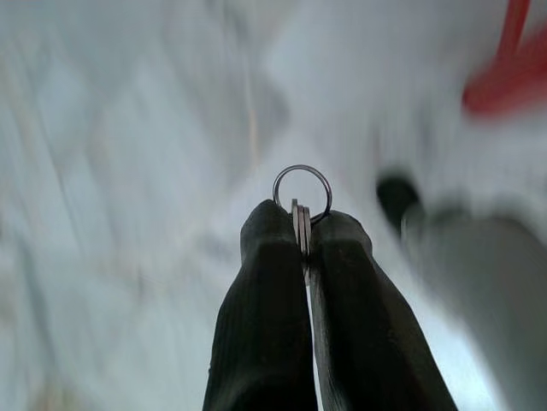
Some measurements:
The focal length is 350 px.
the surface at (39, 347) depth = 88.7cm
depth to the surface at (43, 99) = 83.4cm
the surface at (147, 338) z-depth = 79.8cm
